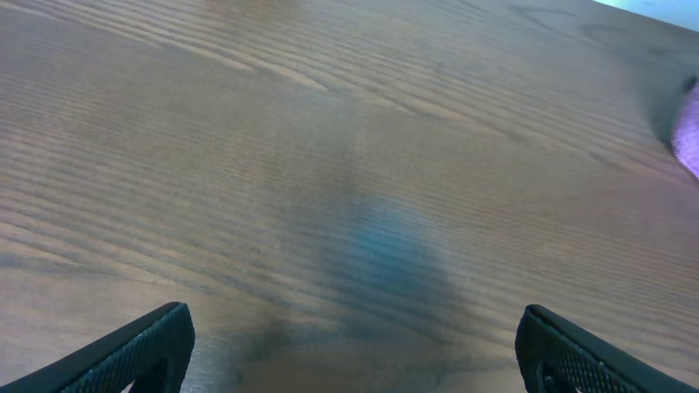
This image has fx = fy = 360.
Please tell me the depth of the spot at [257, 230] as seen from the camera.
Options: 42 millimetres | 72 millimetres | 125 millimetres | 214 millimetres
214 millimetres
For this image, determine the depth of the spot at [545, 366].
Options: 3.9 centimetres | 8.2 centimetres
8.2 centimetres
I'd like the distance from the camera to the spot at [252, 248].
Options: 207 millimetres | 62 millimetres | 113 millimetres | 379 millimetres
207 millimetres
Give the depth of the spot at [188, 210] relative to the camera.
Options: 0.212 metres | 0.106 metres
0.212 metres
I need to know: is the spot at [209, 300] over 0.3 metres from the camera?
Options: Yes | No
No
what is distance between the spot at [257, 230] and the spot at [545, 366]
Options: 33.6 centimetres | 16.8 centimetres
16.8 centimetres
